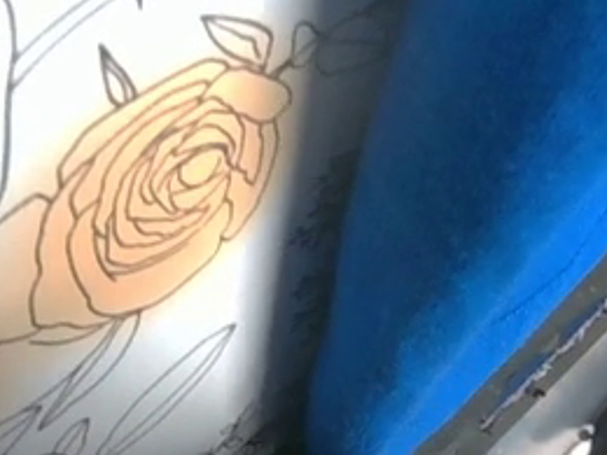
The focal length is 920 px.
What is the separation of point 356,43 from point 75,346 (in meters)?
0.037

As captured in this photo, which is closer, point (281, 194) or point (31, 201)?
point (31, 201)

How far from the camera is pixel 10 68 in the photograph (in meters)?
0.057

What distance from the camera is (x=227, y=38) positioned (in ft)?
0.233

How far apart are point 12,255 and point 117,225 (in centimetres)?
1.0

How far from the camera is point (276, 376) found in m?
0.122

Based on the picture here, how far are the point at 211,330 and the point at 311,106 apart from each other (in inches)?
1.09

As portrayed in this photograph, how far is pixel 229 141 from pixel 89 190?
0.015 meters

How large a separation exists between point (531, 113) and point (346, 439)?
5.8cm

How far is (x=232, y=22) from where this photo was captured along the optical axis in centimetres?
7.0

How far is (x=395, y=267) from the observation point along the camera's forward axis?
10.0cm

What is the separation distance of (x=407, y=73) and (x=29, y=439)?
4.9 cm

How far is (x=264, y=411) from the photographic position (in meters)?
0.128

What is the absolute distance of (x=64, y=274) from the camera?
7.3cm

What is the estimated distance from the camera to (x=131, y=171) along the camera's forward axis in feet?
0.237

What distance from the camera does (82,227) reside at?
72 millimetres

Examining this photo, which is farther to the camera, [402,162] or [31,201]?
[402,162]

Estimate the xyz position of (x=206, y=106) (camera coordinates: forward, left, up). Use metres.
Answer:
(0.074, 0.008, 0.009)

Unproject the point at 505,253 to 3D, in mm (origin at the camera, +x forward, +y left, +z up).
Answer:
(95, -21, -3)

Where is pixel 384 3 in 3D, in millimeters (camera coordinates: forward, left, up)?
(85, -7, 20)
